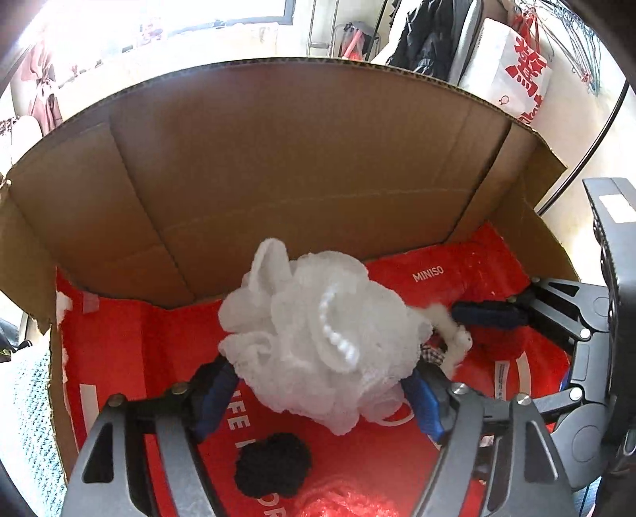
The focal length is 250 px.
The surface at (424, 457) to the black fuzzy ball at (272, 465), how far? [mm] Format: JSON
Answer:
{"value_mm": 96}
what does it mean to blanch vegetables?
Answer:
boil briefly, then chill in ice water
Is the big brown cardboard box at (302, 159) further away from the camera than the surface at (498, 252)? Format: JSON
Answer:
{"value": false}
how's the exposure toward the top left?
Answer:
very bright, blown out near the window
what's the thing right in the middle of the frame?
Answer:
It's a white, ruffled mesh puff that looks like a bath sponge, with a twisted cord loop.
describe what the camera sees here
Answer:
Black gripper arms with blue pads reach into an open container holding fluffy items and red plastic packaging, with bags and clothing in the background.
